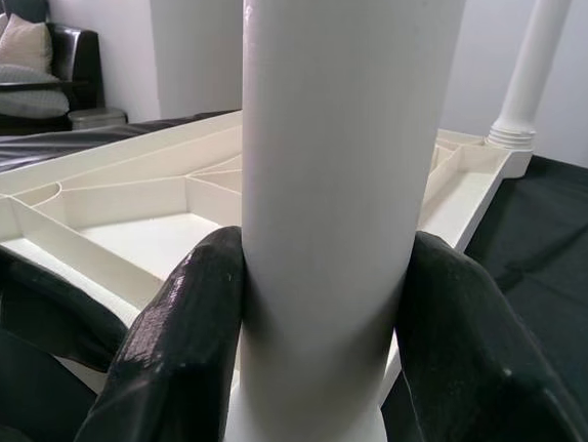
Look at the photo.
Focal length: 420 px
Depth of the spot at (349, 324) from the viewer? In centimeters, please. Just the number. 7.6
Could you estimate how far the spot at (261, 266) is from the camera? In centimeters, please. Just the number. 7.6
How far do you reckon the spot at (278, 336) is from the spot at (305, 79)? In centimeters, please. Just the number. 4.7
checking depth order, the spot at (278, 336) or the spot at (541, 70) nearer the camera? spot at (278, 336)
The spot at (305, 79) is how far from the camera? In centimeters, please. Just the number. 6.3
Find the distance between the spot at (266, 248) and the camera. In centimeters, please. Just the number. 7.4
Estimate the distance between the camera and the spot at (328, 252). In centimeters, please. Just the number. 7.0
